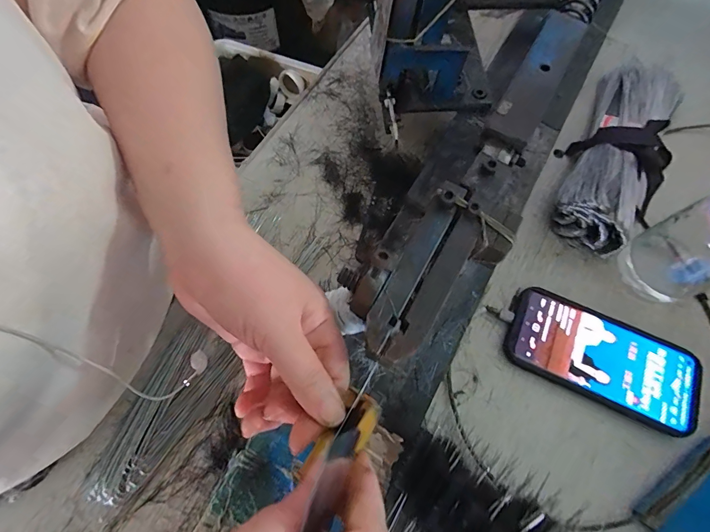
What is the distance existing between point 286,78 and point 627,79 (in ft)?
2.069

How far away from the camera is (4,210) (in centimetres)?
14.2

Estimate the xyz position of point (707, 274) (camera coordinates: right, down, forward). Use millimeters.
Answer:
(313, 8, 326)

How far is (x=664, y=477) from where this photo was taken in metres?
0.303

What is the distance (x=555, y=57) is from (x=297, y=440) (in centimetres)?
30.1

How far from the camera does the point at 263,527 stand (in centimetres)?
13.5

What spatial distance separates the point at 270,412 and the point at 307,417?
0.75 inches

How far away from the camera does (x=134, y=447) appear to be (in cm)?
30.1

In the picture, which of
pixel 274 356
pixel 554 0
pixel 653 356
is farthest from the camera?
pixel 554 0

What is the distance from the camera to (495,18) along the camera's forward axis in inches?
20.08

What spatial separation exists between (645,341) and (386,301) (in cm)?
28.8

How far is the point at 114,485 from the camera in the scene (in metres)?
0.292

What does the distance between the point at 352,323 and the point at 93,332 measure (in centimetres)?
14.8

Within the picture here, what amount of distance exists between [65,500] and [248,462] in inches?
6.49

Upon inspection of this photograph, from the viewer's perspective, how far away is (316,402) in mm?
183

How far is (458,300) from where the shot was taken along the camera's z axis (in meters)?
0.314

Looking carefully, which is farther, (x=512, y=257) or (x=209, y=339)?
(x=512, y=257)

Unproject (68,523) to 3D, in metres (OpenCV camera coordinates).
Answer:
(-0.226, 0.203, 0.290)

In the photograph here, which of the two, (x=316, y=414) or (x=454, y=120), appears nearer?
(x=316, y=414)

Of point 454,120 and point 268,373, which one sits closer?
point 268,373

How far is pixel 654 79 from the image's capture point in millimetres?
412

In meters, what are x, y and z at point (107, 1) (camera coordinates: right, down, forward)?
(-0.142, -0.151, 0.210)

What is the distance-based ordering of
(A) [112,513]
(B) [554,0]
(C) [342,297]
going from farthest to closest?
(B) [554,0] > (A) [112,513] > (C) [342,297]
